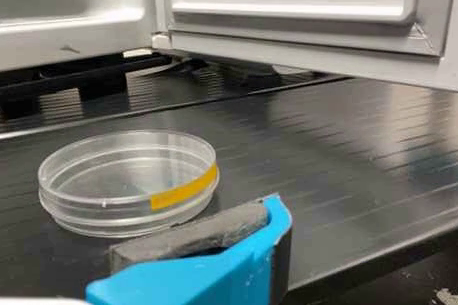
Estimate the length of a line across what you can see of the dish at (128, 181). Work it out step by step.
Real size ≈ 8.8 cm
Opposite edges: (38, 192), (219, 176)
Size in pixels = √((219 - 38)² + (192 - 176)²) = 182 px
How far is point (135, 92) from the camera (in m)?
0.468
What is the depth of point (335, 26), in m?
0.320
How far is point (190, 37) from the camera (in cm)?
45.5
